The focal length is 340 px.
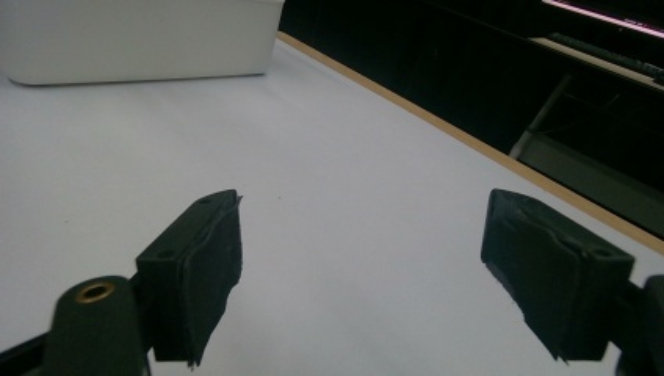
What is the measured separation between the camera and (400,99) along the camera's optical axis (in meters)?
0.580

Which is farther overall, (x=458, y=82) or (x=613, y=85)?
(x=458, y=82)

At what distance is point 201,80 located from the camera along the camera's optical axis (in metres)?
0.390

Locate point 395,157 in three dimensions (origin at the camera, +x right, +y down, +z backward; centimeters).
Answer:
(6.9, -3.3, -36.9)

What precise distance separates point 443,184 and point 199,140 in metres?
0.241

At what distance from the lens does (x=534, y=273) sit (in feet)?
0.255

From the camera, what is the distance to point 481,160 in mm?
421

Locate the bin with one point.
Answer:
[141,39]

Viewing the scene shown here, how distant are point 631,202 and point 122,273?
1.835 m

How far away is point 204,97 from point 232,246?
12.28 inches

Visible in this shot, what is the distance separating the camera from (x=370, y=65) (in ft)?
5.444

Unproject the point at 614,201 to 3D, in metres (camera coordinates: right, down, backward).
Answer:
(1.217, 0.059, -1.450)

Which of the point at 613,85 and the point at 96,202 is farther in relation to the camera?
the point at 613,85

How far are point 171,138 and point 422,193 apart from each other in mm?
231

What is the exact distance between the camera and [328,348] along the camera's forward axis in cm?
18.0

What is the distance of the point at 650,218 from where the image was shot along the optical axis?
1.380m

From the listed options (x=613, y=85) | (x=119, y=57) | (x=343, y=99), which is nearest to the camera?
(x=119, y=57)

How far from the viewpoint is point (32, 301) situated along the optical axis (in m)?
0.159
